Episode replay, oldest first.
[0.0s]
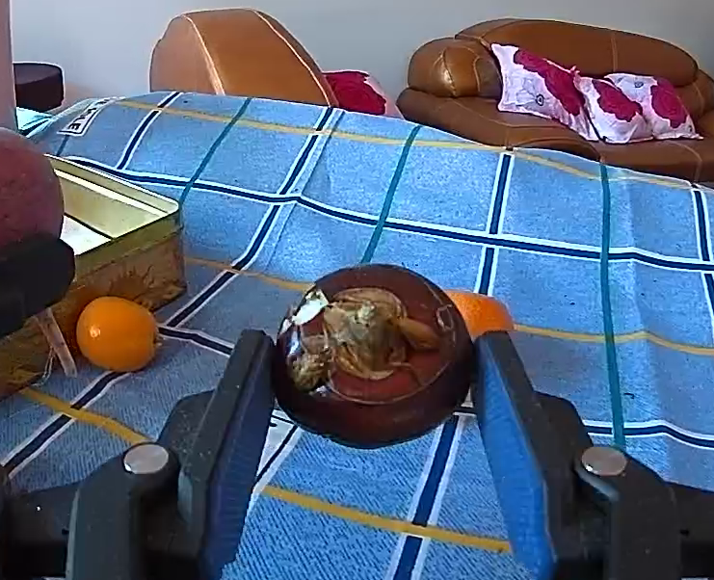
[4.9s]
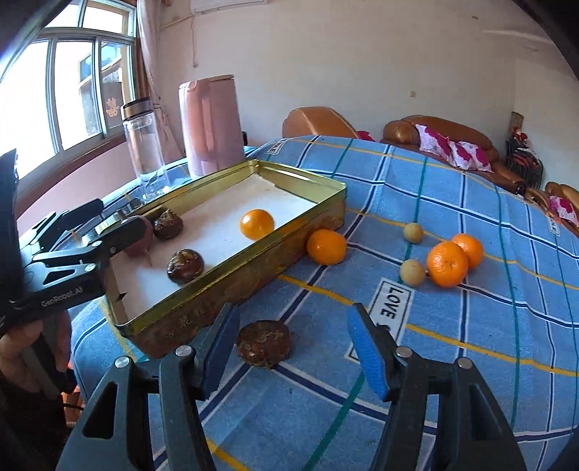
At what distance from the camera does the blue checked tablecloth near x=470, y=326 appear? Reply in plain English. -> From the viewpoint of this photo, the blue checked tablecloth near x=470, y=326 is 0.15m away.
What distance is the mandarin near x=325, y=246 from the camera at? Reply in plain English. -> The distance between the lens and the mandarin near x=325, y=246 is 0.21m.
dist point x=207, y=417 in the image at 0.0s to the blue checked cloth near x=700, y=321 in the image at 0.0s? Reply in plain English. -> The estimated distance from the blue checked cloth near x=700, y=321 in the image at 0.0s to point x=207, y=417 in the image at 0.0s is 0.33m.
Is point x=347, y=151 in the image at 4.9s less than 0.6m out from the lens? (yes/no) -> Yes.
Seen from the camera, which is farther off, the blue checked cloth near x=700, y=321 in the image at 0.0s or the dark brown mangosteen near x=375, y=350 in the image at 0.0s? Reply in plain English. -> When the blue checked cloth near x=700, y=321 in the image at 0.0s and the dark brown mangosteen near x=375, y=350 in the image at 0.0s are compared by camera distance, the farther is the blue checked cloth.
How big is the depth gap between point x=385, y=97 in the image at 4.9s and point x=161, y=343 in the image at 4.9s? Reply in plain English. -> Relative to point x=161, y=343 in the image at 4.9s, point x=385, y=97 in the image at 4.9s is further back by 1.83m.
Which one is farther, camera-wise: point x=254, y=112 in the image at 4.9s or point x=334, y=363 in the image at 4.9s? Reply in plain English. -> Comparing how far point x=254, y=112 in the image at 4.9s and point x=334, y=363 in the image at 4.9s are from the camera, the farther is point x=254, y=112 in the image at 4.9s.
